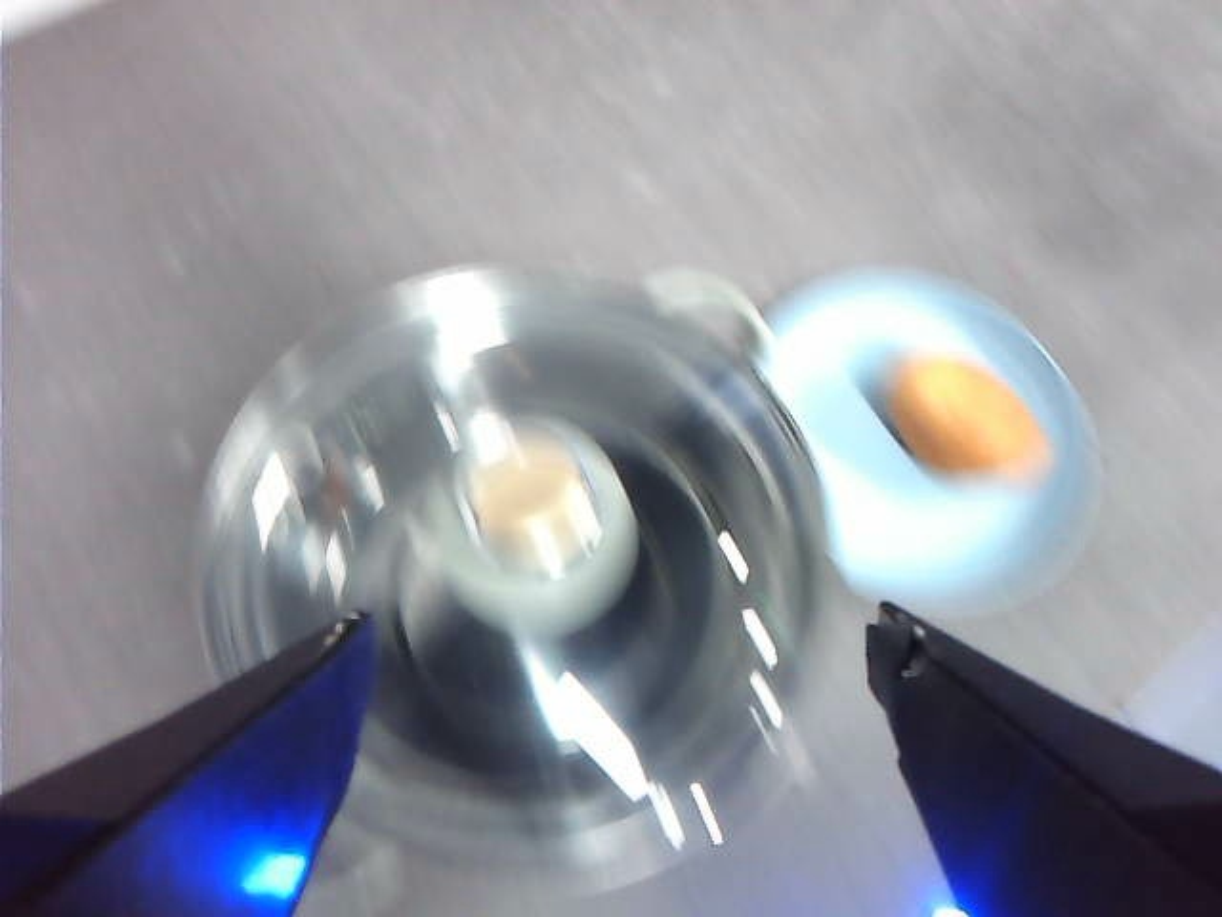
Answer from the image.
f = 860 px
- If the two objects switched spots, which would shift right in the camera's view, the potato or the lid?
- the lid
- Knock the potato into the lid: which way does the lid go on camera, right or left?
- left
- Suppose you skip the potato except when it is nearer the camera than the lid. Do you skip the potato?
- yes
